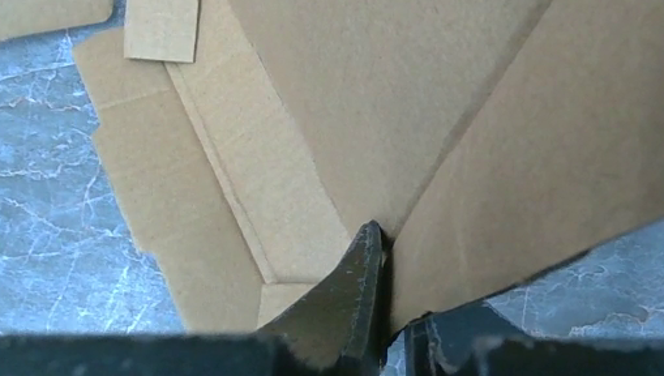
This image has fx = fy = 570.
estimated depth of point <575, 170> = 6 centimetres
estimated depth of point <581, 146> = 6 centimetres
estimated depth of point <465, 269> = 9 centimetres
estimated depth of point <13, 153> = 21 centimetres
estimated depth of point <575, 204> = 6 centimetres
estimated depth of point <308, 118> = 18 centimetres
